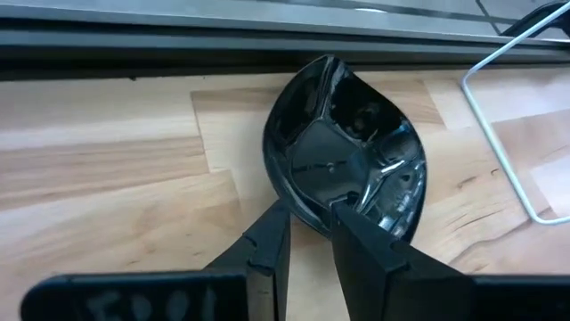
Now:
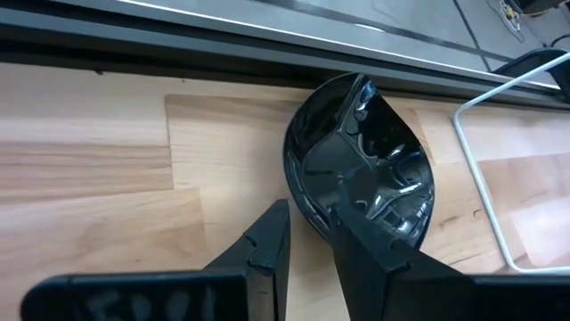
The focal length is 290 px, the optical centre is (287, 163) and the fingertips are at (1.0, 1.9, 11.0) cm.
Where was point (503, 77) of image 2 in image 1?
[508, 37]
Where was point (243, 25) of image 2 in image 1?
[240, 20]
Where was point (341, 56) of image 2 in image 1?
[339, 37]
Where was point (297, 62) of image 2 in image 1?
[299, 48]
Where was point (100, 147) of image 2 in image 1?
[144, 142]
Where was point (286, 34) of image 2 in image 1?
[280, 23]
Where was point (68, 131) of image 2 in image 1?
[116, 131]
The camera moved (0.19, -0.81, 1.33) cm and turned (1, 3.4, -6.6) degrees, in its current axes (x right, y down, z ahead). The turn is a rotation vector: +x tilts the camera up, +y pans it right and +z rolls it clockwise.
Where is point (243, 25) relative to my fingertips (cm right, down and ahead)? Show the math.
Same point in image 1: (240, 20)
Lens distortion: small
Without the rotation = (240, 20) rotated by (-1, -3.4, 6.6) degrees = (239, 19)
Disparity in y = 19 - 25 = -6 px, too small to triangulate
Depth by eye ≈ 13.5 cm
Right of the camera = (x - centre x) · depth / focal length = (243 - 287) · 13.5 / 290 = -2.0 cm
Down from the camera = (y - centre y) · depth / focal length = (25 - 163) · 13.5 / 290 = -6.4 cm
From the fingertips = (right, down, depth) - fingertips = (-2.0, -6.4, 13.5) - (1.0, 1.9, 11.0) = (-3.0, -8.3, 2.5) cm
Between the fingers? no
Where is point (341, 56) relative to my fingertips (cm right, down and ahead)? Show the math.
Same point in image 1: (339, 37)
Lens distortion: small
Without the rotation = (339, 37) rotated by (-1, -3.4, 6.6) degrees = (335, 50)
Disparity in x = 335 - 341 = -6 px, too small to triangulate
Depth by eye ≈ 16.1 cm
Right of the camera = (x - centre x) · depth / focal length = (341 - 287) · 16.1 / 290 = 3.0 cm
Down from the camera = (y - centre y) · depth / focal length = (56 - 163) · 16.1 / 290 = -5.9 cm
From the fingertips = (right, down, depth) - fingertips = (3.0, -5.9, 16.1) - (1.0, 1.9, 11.0) = (2.0, -7.8, 5.1) cm
Between the fingers? no
